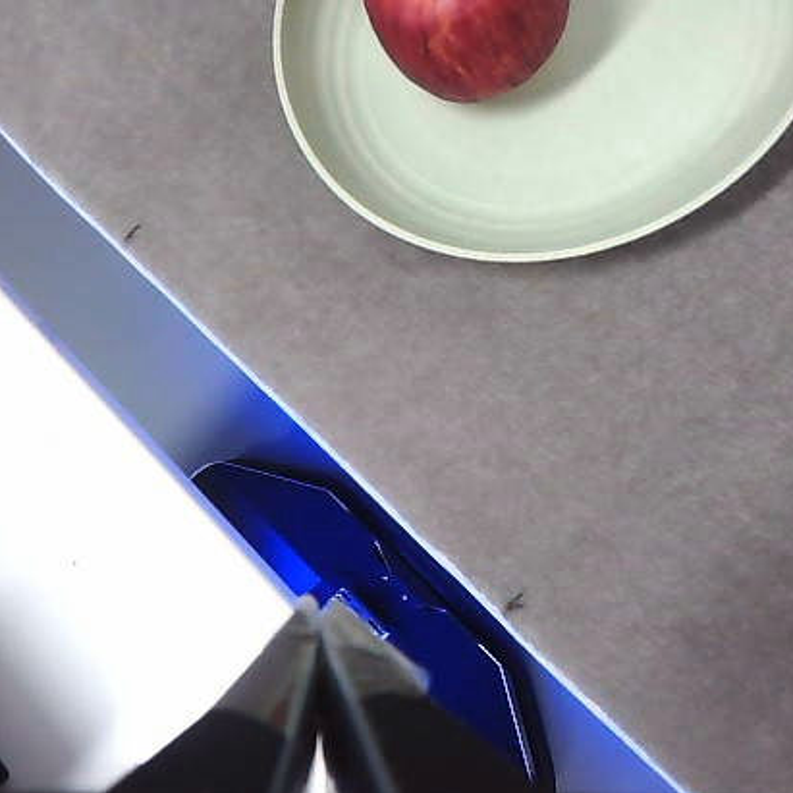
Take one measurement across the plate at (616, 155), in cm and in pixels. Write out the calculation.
True size ~ 17.4 cm
Edge pixels: (292, 132), (784, 132)
Size in pixels = 784 - 292 = 492 px
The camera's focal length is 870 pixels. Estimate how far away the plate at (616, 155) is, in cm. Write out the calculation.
Depth = focal length * true size / size in pixels = 870 * 17.4 / 492 = 30.8 cm
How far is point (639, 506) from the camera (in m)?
0.30
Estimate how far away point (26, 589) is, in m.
0.36
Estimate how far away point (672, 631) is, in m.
0.30
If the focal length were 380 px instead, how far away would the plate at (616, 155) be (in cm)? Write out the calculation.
Depth = focal length * true size / size in pixels = 380 * 17.4 / 492 = 13.4 cm
